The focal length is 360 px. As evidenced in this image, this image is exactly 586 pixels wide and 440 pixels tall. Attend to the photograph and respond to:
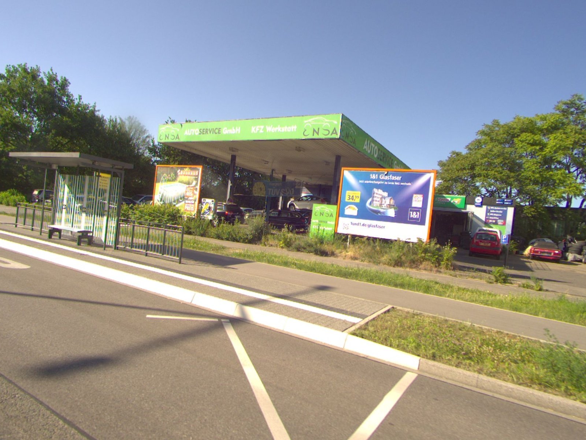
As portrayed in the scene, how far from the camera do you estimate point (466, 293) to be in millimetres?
9670

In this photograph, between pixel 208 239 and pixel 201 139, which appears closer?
pixel 208 239

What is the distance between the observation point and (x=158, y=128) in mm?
22145

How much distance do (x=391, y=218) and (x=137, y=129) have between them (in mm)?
43418

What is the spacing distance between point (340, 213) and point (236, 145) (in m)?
9.25

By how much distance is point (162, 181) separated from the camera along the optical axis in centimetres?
2099

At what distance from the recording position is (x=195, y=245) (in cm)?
1439

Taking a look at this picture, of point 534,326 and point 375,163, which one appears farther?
point 375,163

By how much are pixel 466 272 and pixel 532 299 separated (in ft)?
11.0

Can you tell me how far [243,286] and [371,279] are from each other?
154 inches

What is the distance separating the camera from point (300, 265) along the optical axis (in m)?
11.3

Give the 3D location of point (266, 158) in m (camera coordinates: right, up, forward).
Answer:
(-1.77, 4.01, 24.57)

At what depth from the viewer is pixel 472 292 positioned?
9.84 meters

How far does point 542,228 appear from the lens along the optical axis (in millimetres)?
33984

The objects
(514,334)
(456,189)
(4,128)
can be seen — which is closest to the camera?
(514,334)

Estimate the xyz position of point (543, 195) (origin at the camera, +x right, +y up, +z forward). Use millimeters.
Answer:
(22598, 2064, 32744)

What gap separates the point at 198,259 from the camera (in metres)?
10.9

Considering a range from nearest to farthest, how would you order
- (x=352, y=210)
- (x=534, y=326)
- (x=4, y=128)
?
(x=534, y=326)
(x=352, y=210)
(x=4, y=128)

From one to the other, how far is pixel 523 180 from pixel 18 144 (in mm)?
50576

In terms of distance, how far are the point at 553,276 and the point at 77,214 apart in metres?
19.2

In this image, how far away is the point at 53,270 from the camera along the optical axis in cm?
808

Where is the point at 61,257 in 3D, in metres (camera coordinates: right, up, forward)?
(-5.88, -0.91, 9.14)

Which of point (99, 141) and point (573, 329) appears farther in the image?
point (99, 141)
